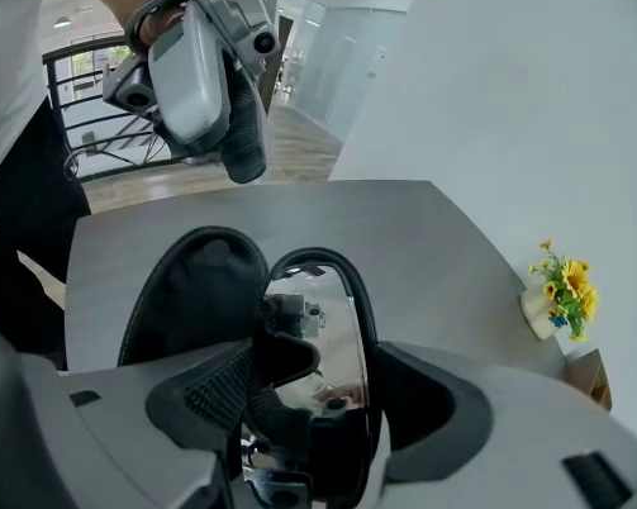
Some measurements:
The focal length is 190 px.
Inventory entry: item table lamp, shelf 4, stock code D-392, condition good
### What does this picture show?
It shows a grey table seen from a gripper's camera, with rounded black parts in front and a pot of yellow flowers to the right.

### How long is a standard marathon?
About 42.2 kilometres

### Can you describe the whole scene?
A grey table stands beside a pale wall, with yellow flowers in a white pot near its right edge. Black and grey gripper parts and a shiny reflective surface fill the foreground. At the top left, a person in dark trousers is by a grey and black device, with a railing and a wood-look floor behind.

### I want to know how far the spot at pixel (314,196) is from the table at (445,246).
Looks like 25.9 centimeters.

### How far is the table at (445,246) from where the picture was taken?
Roughly 32.6 centimeters.

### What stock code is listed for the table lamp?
The stock code listed is D-392.

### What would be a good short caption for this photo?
Grey table with yellow flowers

